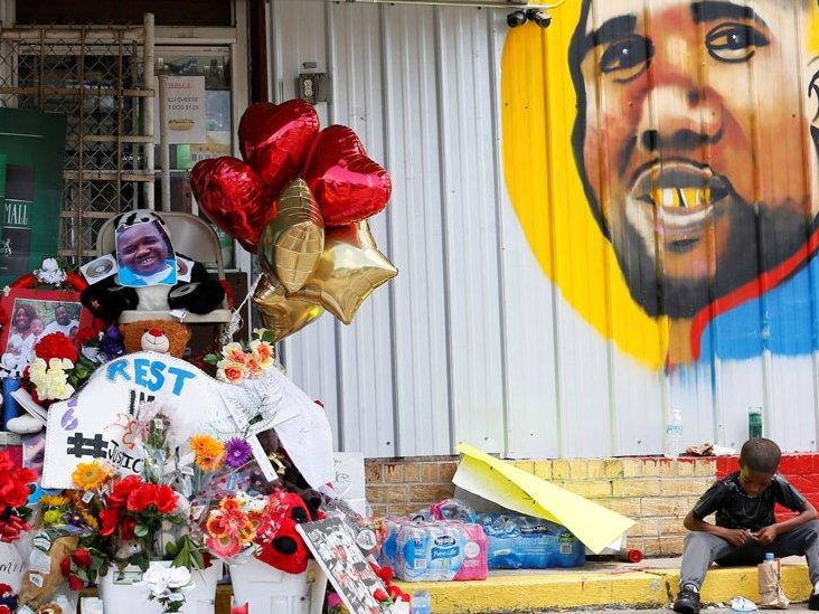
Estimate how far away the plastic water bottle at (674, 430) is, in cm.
810.9
